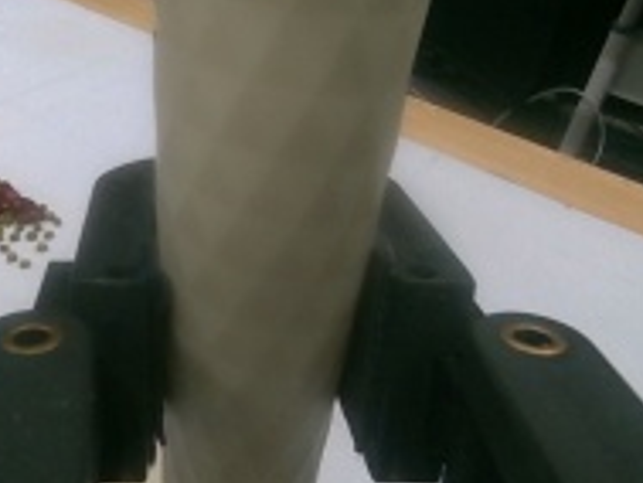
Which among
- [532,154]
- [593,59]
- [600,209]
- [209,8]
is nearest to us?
[209,8]

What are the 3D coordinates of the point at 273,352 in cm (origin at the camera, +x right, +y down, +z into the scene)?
(-0.5, 1.2, 8.1)

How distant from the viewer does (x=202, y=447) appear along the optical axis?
91 mm

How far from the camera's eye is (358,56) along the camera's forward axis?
6.2 cm

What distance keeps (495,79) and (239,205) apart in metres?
1.932

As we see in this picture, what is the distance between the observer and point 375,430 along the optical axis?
0.280 ft

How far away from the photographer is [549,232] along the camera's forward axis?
0.438 metres

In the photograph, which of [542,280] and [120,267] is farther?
[542,280]

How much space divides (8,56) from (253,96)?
0.506m

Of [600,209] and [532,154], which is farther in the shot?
[532,154]

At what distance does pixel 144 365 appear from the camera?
78mm

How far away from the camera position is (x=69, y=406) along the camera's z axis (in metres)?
0.060

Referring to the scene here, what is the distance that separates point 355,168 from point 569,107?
184.4 cm

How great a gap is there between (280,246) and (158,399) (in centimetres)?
2.6

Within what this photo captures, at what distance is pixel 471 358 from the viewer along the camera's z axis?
0.249 feet

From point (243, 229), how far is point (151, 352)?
0.019 meters

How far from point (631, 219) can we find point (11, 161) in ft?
1.243

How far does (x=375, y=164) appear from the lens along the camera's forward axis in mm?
72

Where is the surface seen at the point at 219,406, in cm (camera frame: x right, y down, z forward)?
(-1.2, 1.9, 8.6)

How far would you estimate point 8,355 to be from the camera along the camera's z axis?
65 millimetres

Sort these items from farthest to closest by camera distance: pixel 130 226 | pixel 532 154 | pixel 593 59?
pixel 593 59, pixel 532 154, pixel 130 226

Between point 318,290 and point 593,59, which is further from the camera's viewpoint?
point 593,59

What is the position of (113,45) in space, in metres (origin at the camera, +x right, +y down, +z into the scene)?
(-0.158, -0.150, 0.541)
